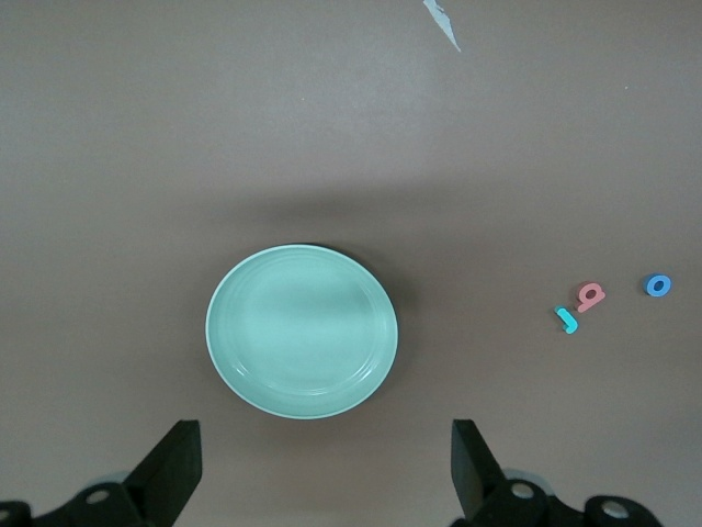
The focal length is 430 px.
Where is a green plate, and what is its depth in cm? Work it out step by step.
Pixel: (301, 326)
Endpoints: (206, 332), (397, 332)
Size in pixels = 397 - 206 = 191 px
Real size ~ 19.8 cm
Depth = focal length * real size / size in pixels = 430 * 19.8 / 191 = 44.6 cm
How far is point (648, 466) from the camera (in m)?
0.518
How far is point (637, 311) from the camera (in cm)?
46.0
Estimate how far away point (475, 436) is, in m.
0.134
